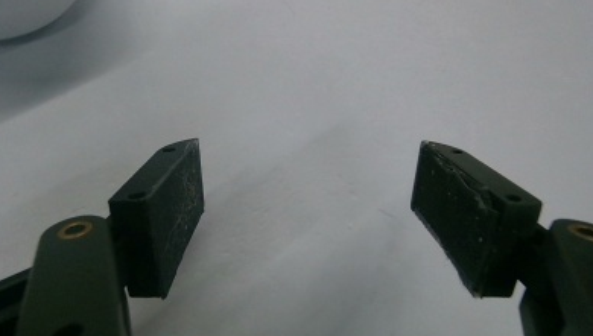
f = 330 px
The soap dish @ <11, 11> sits 118 millimeters from the camera.
Pixel <403, 221> is at a depth of 137 millimeters.
The distance between the lens and pixel <303, 108> is 145 millimeters.
Of pixel <546, 278> and pixel <136, 128>, the lower depth value goes to pixel <546, 278>.
Depth-wise, of pixel <575, 312> and pixel <456, 304>, the nearer is pixel <575, 312>.
A straight line from the soap dish @ <11, 11> to pixel <136, 128> would be 61 millimeters long.
Measured from the camera, pixel <142, 190> is 71 millimeters away.
A string stretched from pixel <575, 312> to pixel <546, 278> would measure 13 millimeters.
